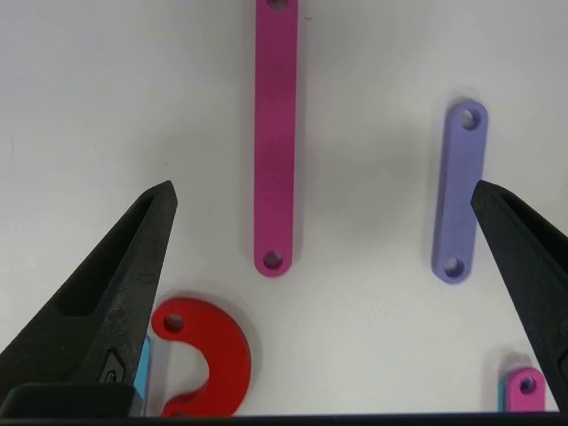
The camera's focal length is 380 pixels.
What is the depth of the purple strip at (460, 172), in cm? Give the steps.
Actual size ≈ 8.9 cm
Edge pixels: (448, 283), (469, 98)
Size in pixels = √((469 - 448)² + (283 - 98)²) = 186 px
Depth = focal length · actual size / size in pixels = 380 · 8.9 / 186 = 18.2 cm
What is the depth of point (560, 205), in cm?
19.5
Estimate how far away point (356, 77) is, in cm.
17.8
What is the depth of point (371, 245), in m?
0.19
